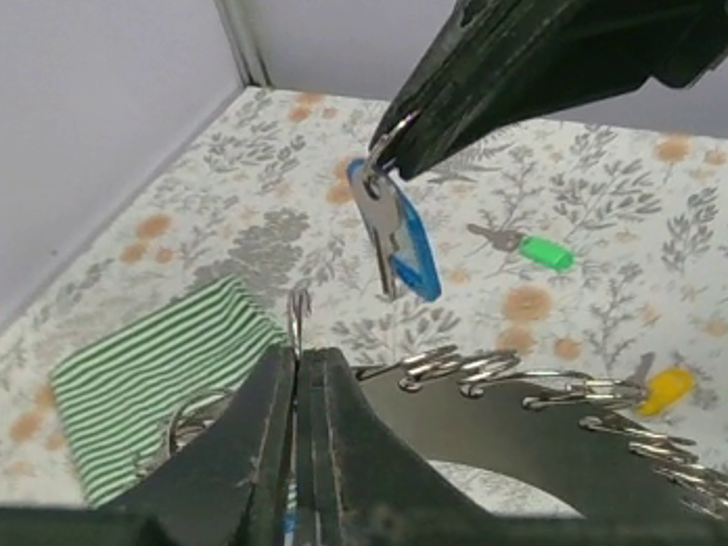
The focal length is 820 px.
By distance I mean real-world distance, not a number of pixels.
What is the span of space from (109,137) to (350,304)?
1.224 ft

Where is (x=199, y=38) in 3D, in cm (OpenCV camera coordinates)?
(-20.0, -28.5, 97.3)

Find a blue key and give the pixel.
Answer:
(402, 256)

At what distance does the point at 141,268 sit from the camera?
0.800 m

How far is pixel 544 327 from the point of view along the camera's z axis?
64.2 centimetres

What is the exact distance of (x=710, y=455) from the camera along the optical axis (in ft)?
1.765

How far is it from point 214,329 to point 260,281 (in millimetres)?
75

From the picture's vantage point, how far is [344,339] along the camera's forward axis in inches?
26.64

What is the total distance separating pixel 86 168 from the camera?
34.15 inches

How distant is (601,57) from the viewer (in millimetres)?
190

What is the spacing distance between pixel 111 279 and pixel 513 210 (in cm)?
39.5

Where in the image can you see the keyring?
[559, 390]

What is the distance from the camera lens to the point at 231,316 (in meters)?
0.700

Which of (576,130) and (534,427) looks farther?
(576,130)

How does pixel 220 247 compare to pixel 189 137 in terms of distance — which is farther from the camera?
pixel 189 137

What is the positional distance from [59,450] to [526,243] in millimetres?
429

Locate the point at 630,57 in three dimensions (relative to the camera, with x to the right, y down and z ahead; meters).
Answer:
(0.062, -0.051, 0.194)

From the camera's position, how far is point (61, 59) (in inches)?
31.89
